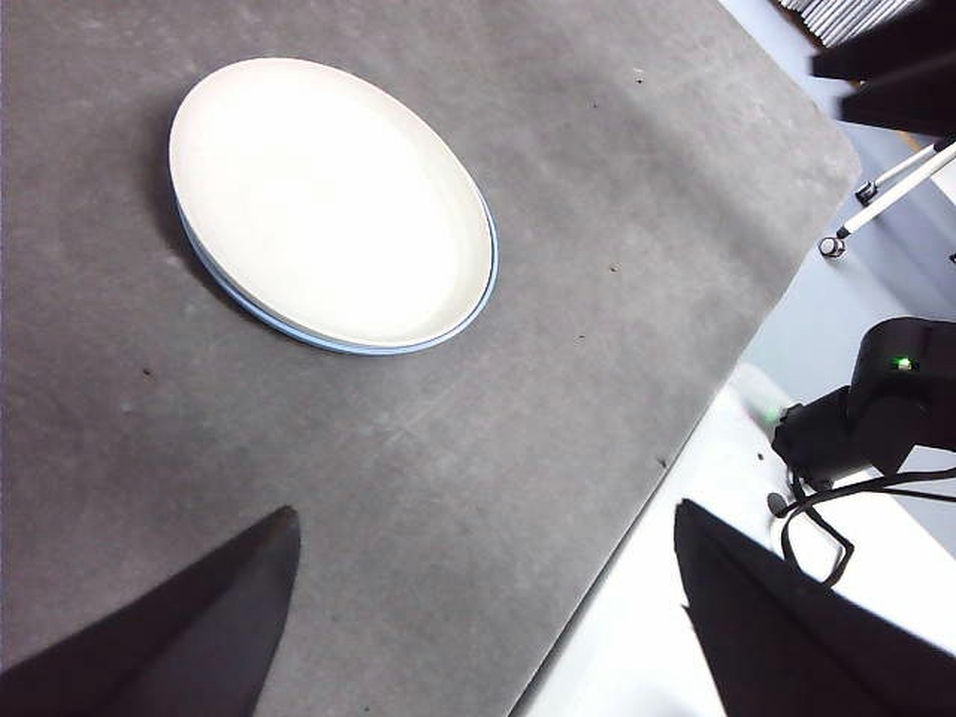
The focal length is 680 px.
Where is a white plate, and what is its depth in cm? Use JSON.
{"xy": [327, 202], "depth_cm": 44.1}
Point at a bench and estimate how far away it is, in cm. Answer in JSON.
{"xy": [450, 450], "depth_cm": 40.5}
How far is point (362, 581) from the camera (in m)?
0.35
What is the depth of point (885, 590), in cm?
52.5
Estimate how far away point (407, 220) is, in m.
0.47
